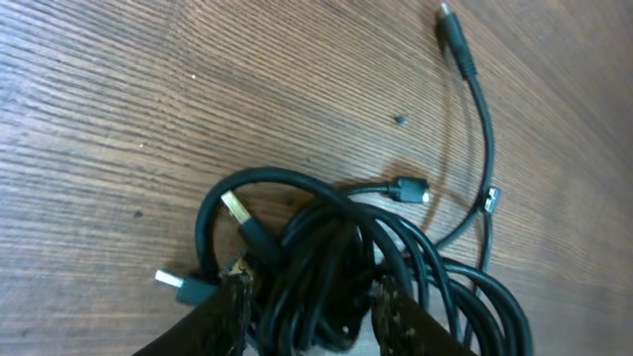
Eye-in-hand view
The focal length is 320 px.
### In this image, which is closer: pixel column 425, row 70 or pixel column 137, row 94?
pixel column 137, row 94

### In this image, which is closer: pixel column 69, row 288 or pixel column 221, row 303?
pixel column 221, row 303

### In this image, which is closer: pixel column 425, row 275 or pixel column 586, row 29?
pixel column 425, row 275

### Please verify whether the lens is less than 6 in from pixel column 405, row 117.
no

